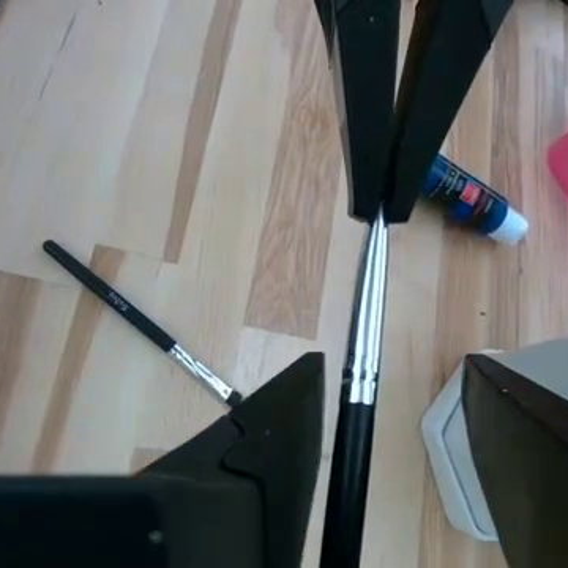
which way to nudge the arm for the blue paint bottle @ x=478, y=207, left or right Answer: Pretty sure it's right.
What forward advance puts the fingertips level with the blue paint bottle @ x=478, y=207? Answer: 10.5 inches ahead.
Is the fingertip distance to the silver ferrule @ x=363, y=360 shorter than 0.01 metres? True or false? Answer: false
